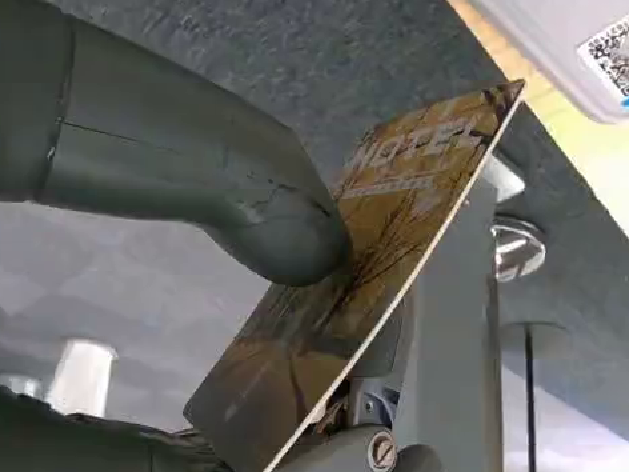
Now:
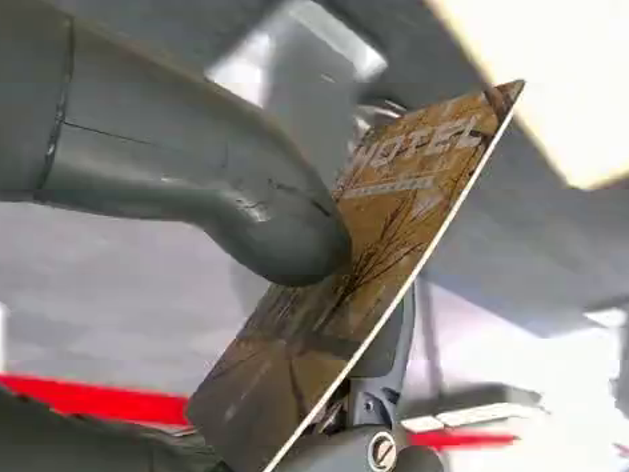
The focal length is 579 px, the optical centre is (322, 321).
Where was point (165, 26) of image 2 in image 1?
[316, 139]
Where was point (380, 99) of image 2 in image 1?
[515, 217]
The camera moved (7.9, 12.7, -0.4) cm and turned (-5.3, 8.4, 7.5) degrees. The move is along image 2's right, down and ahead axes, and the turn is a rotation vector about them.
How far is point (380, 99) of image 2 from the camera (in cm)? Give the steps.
Match in image 1: (515, 217)
Lens distortion: small
With the camera's turn undone = (515, 217) rotated by (5.3, -8.4, -7.5) degrees = (410, 147)
Parallax in y = 147 - 99 = 48 px
Pixels from centre = 147 - 321 = -174 px
Depth = (focal length * move down - pixels from centre * move ahead) / parallax = (579 * 12.7 - (-174) * (-0.4)) / 48 = (7353.3 - 69.6) / 48 = 7283.7 / 48 = 151.7 cm
